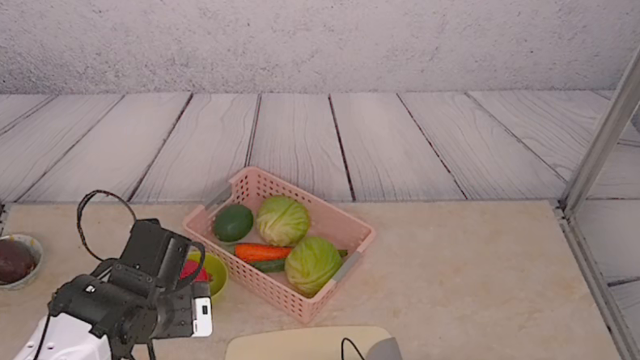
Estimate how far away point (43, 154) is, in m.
1.179
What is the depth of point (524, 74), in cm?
105.3
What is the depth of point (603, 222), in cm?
119.1
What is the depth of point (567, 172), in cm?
121.9
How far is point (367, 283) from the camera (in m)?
1.113
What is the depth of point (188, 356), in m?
1.018
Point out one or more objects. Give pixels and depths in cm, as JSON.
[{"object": "pink perforated plastic basket", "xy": [270, 293], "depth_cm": 104.9}, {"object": "orange carrot", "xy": [246, 252], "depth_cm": 112.1}, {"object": "dark brown fruit", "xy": [6, 260], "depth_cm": 106.5}, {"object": "dark green avocado", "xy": [232, 223], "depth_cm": 114.5}, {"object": "red pink fruit", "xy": [203, 276], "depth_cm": 104.2}, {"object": "lime green bowl", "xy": [212, 265], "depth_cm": 108.1}]
